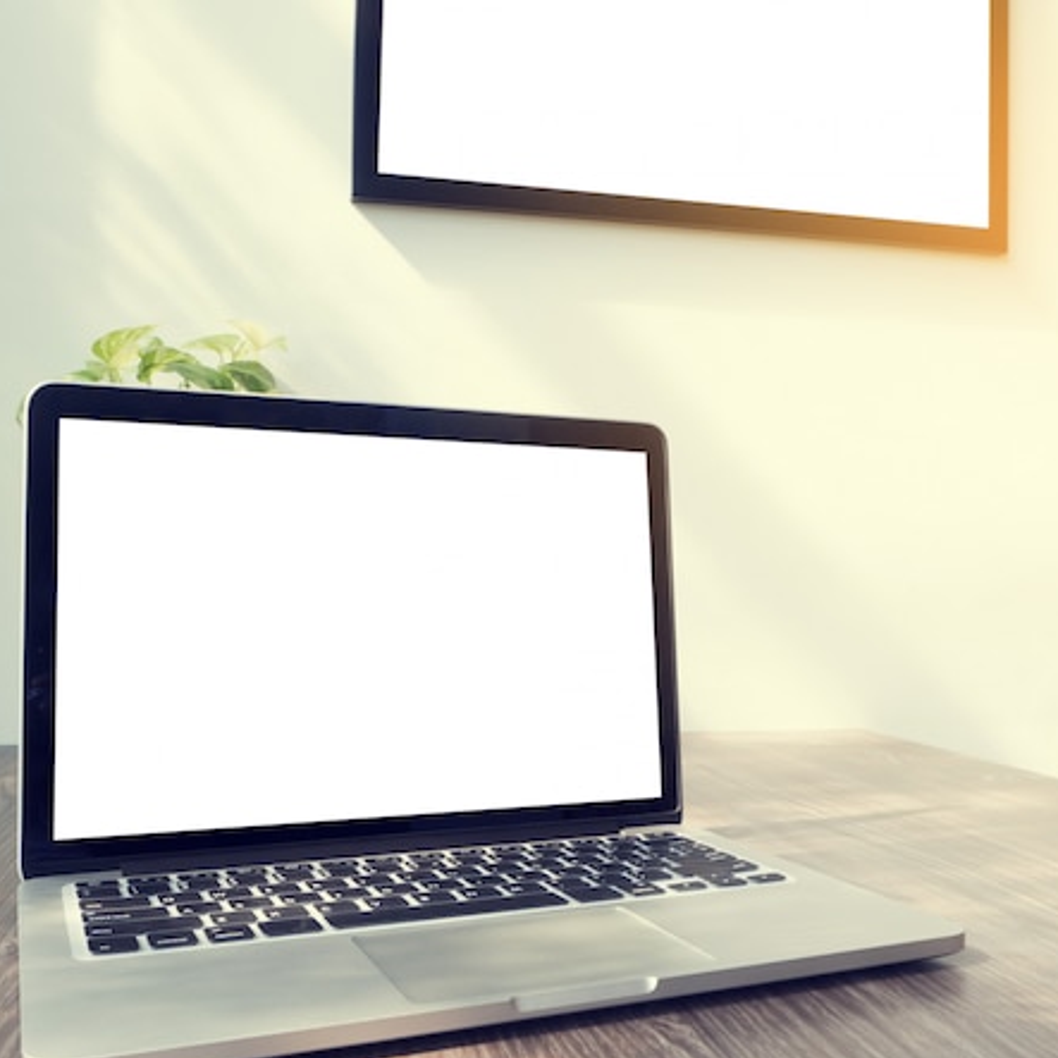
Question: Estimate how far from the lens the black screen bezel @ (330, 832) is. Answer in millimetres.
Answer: approx. 685 millimetres

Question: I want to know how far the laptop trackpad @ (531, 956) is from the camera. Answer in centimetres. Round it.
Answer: approx. 56 centimetres

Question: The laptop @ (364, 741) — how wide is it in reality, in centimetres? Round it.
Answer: approx. 28 centimetres

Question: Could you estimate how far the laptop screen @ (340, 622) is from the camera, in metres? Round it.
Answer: approx. 0.72 metres

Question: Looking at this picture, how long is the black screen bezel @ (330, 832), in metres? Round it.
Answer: approx. 0.26 metres

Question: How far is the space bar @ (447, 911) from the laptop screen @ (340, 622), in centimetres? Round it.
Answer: approx. 17 centimetres

